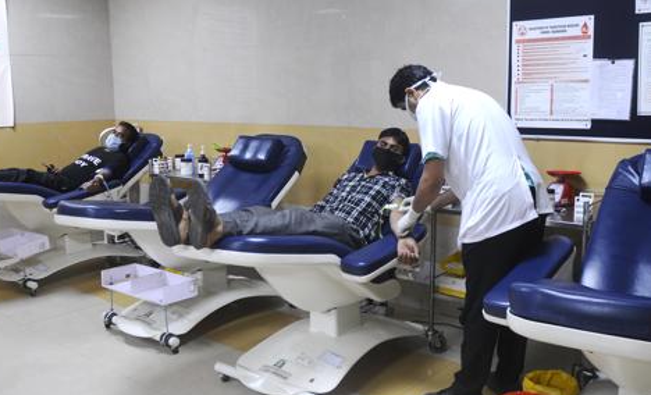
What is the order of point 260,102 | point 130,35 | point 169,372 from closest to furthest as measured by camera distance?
point 169,372 → point 260,102 → point 130,35

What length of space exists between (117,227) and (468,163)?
66.3 inches

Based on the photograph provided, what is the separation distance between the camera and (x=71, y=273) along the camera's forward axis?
14.9 feet

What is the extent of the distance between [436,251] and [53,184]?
2.49 m

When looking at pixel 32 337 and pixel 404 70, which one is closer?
pixel 404 70

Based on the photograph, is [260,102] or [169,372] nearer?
[169,372]

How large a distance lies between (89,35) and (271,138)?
2484 mm

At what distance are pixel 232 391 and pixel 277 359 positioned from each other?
227 mm

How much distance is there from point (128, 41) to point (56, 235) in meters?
1.75

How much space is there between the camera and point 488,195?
229cm

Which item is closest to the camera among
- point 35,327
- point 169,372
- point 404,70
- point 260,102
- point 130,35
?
point 404,70

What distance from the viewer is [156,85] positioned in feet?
16.8

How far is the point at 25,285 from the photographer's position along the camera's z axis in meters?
4.10

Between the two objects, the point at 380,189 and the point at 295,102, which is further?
the point at 295,102

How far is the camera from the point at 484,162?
2.30 meters

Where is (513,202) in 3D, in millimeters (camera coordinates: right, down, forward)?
(667, 17, 2290)

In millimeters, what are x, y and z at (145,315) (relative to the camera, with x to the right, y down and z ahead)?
(-912, 596, 3371)

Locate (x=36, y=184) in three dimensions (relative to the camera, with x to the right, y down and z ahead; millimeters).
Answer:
(-1821, -85, 4209)

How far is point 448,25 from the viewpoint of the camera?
11.0 feet

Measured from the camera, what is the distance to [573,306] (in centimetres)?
154

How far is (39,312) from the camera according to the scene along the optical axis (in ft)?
12.4

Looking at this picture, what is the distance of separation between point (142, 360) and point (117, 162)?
1694 millimetres

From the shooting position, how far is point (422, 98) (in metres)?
2.36
